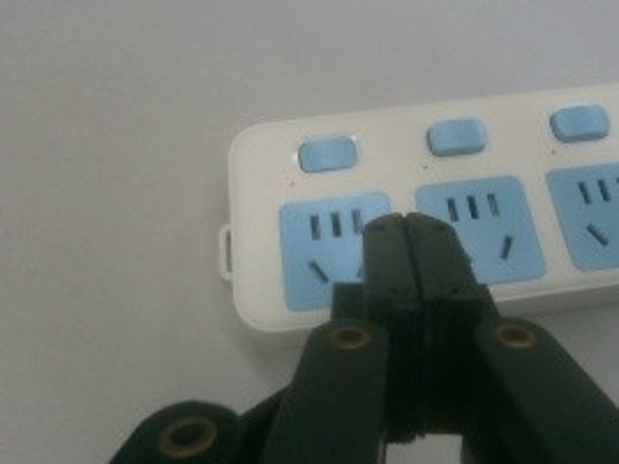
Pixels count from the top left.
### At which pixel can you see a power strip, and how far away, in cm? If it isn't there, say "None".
(495, 192), 15.1 centimeters

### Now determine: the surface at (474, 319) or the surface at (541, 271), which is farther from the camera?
I'd go with the surface at (541, 271).

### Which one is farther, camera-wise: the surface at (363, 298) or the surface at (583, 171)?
The surface at (583, 171) is deeper.

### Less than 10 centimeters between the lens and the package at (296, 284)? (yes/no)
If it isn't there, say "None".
None

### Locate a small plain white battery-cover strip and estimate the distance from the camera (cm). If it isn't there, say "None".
None

